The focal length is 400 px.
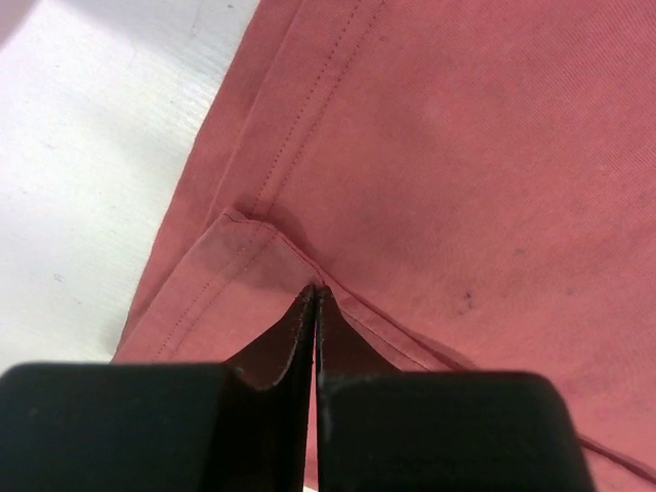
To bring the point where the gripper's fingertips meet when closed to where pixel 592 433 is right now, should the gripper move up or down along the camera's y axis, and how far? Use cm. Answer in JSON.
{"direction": "down", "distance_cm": 5.7}

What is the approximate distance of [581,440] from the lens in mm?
177

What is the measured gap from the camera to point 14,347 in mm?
201

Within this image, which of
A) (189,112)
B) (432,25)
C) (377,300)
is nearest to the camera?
(432,25)

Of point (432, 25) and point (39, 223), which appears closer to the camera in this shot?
point (432, 25)

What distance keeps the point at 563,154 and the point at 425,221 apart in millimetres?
46

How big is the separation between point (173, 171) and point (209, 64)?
4.0 centimetres

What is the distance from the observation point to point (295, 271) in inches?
5.91

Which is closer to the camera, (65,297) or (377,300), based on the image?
(377,300)

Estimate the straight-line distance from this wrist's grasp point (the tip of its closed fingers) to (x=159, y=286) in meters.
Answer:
0.069

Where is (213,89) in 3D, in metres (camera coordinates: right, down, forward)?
(-0.039, -0.051, 0.127)

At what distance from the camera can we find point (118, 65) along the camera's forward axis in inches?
4.98

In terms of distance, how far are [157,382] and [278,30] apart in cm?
11.2

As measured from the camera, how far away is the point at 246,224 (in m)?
0.142

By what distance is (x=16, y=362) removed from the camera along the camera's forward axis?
20.6 centimetres

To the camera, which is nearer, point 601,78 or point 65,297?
point 601,78

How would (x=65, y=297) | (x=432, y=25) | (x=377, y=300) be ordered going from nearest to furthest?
(x=432, y=25)
(x=377, y=300)
(x=65, y=297)

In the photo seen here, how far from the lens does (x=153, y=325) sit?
173 mm

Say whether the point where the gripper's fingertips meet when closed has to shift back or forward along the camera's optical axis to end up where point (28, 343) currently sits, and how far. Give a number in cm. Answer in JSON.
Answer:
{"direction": "forward", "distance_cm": 5.0}

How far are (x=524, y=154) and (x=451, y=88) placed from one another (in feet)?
0.101

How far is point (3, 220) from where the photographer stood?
163 mm

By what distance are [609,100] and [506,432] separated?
0.118 metres

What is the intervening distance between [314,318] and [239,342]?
0.064 m

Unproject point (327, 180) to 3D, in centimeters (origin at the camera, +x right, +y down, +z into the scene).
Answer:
(-0.2, -2.3, 13.6)

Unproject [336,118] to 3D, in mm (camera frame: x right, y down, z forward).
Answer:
(1, -41, 125)

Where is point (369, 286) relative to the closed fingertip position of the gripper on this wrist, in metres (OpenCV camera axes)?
(0.022, -0.010, 0.006)

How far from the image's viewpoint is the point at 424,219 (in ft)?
0.452
